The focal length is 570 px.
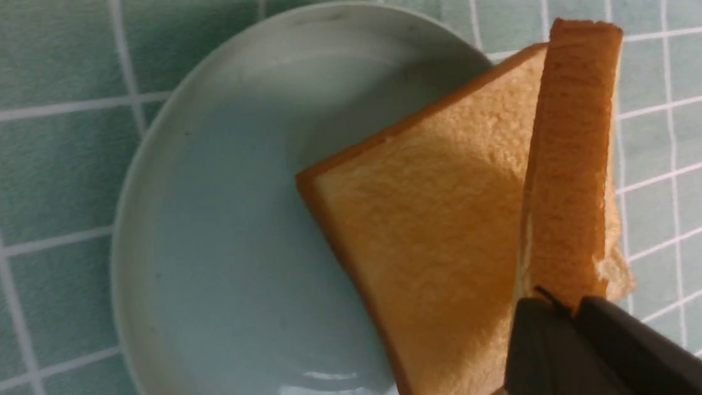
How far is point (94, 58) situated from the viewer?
161 mm

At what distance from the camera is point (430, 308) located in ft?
0.660

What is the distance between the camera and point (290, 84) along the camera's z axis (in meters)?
0.194

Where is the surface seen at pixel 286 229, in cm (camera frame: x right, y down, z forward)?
(-2.3, 1.1, 19.9)

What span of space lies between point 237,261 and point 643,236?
24.1 centimetres

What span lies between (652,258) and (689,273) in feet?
0.169

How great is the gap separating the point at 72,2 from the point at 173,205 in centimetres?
6.4

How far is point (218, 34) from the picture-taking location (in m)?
0.179

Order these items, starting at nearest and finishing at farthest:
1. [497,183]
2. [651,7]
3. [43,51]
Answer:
[43,51]
[497,183]
[651,7]

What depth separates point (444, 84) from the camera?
22.0 centimetres

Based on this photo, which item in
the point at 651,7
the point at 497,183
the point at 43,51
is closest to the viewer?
the point at 43,51

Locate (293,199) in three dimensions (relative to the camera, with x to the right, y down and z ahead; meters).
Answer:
(-0.020, 0.001, 0.199)

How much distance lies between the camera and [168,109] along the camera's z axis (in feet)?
0.544

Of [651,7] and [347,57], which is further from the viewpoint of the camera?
[651,7]

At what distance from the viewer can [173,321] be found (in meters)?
0.180

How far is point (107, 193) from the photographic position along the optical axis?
0.167 m

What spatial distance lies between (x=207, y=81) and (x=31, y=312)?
8.4 cm

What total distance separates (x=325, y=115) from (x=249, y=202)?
0.042 m

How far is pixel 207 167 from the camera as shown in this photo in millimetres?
181

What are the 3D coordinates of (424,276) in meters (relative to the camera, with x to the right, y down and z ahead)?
(0.026, 0.028, 0.200)

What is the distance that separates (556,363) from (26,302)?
5.56 inches

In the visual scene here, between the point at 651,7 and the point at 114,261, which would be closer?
the point at 114,261

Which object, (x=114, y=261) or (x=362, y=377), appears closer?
(x=114, y=261)
